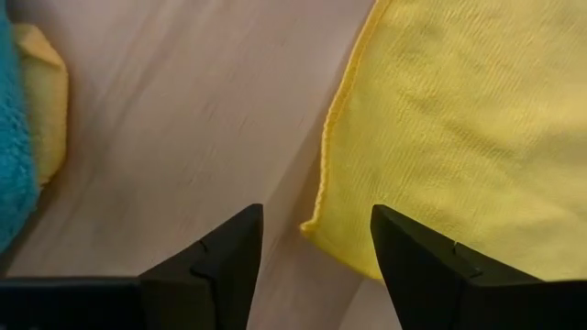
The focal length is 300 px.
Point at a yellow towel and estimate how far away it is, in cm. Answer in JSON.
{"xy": [43, 67], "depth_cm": 10.6}
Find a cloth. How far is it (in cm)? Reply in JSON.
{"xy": [19, 191], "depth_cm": 9.3}
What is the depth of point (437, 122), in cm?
12.9
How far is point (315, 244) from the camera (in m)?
0.127
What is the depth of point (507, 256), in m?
0.136
